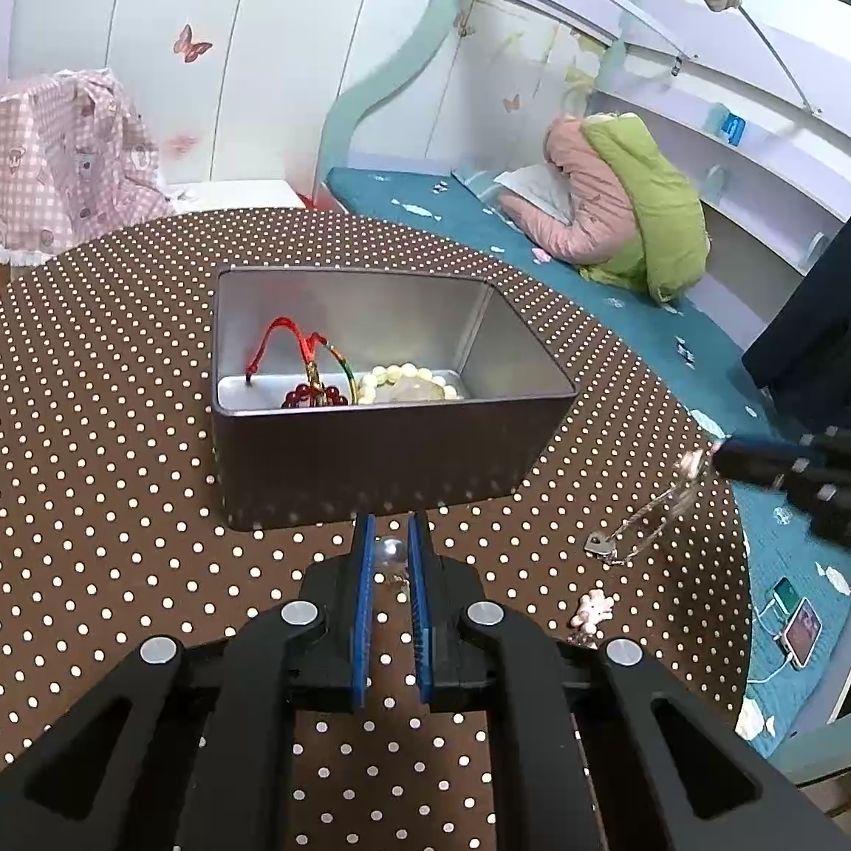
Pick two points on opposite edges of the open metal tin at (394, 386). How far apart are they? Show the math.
Physical span: about 11.8 cm
Edge pixels: (393, 268), (396, 513)
Apparent span = sqrt((396 - 393)^2 + (513 - 268)^2) = 245 px
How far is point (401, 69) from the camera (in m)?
1.256
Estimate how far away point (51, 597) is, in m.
0.129
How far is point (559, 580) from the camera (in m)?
0.190
